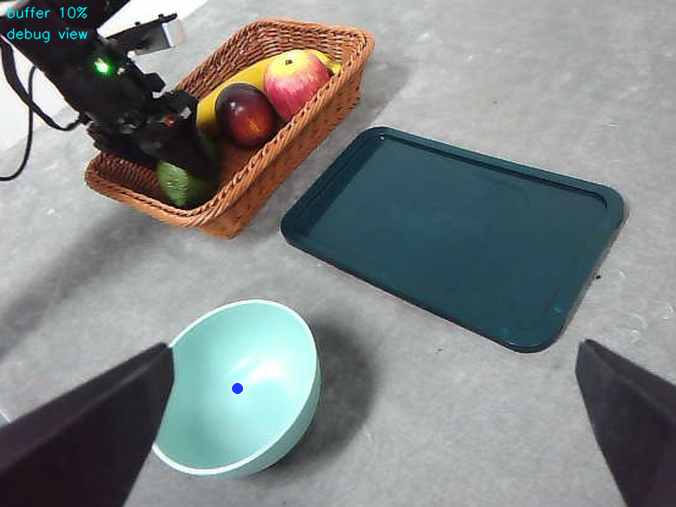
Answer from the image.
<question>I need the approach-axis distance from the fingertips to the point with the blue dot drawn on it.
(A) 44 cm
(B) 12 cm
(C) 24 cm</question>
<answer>C</answer>
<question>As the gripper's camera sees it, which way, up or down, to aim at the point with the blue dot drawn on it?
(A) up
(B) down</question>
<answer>B</answer>
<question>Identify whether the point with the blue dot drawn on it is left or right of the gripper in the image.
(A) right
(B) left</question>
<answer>B</answer>
